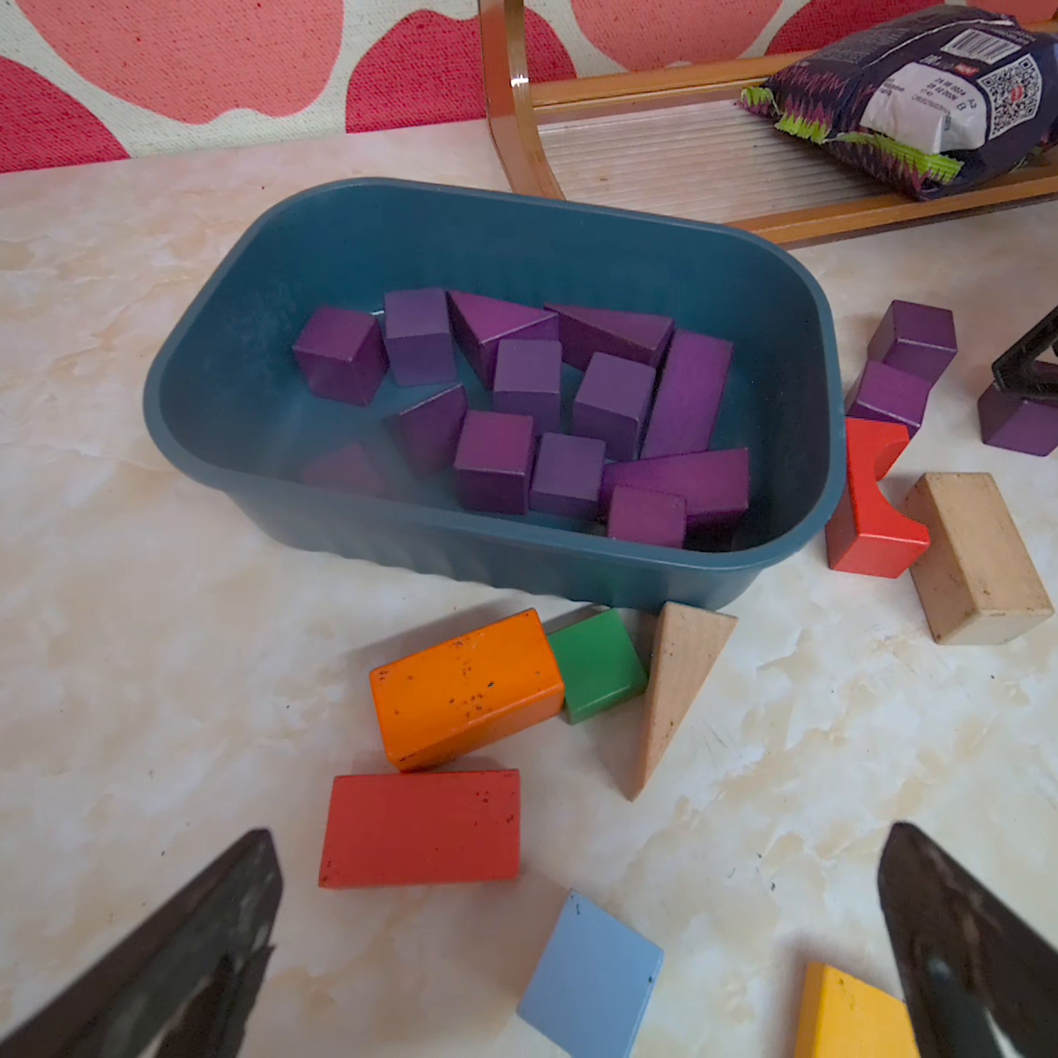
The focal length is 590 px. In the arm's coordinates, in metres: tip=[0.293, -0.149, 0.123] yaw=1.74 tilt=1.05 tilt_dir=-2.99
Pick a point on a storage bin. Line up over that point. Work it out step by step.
Storage bin: at (175, 396)
Going straight down, the gripper lands at: (560, 892)
Gap right in the picture ~ -0.139 m
Gap up in the picture ~ 0.139 m
Picture right, in the arm's axes = (cos(yaw), sin(yaw)) = (cos(1.74), sin(1.74)) = (-0.168, 0.986)
Picture up, in the arm's axes = (-sin(yaw), cos(yaw)) = (-0.986, -0.168)
Move = gap right * picture right + gap up * picture up = -0.139 * (-0.168, 0.986) + 0.139 * (-0.986, -0.168) = (-0.114, -0.160) m
New position = tip + move = (0.293, -0.149) + (-0.114, -0.160) = (0.179, -0.309) m
Length of the move = sqrt((-0.114)**2 + (-0.160)**2) = 0.196 m
Lined up before moving (within 0.02 m)? 0.196 >= 0.02, so no
